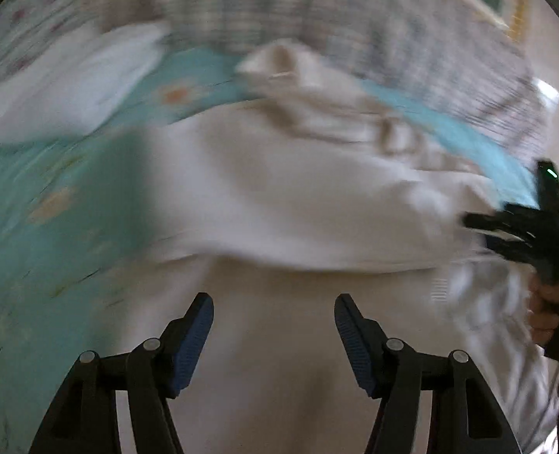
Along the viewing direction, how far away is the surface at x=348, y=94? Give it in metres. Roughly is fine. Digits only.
0.38
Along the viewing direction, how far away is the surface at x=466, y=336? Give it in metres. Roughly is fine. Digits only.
0.16
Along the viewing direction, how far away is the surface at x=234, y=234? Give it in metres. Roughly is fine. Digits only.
0.17
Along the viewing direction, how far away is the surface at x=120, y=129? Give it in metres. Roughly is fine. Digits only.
0.24
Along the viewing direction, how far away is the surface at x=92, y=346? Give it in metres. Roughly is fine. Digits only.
0.11
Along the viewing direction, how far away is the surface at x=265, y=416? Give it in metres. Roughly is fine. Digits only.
0.10
